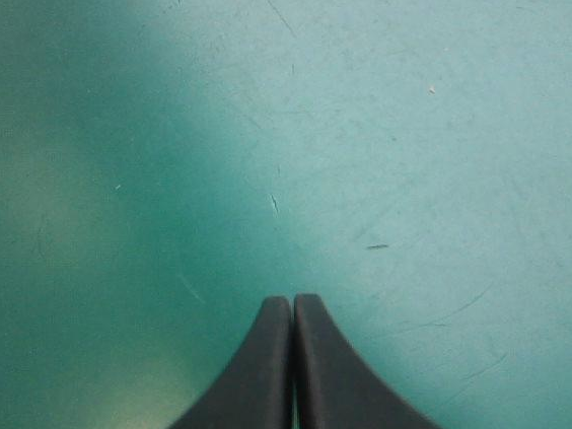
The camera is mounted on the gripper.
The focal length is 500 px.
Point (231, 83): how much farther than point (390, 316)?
Roughly 3.4 cm farther from the camera.
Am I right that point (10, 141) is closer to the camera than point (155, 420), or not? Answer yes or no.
No
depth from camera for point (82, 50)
Somewhere near 25.5 cm.
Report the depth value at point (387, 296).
Looks like 21.2 cm.
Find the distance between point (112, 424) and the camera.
Roughly 21.1 cm from the viewpoint.
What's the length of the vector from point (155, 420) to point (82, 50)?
They're about 18.2 cm apart.
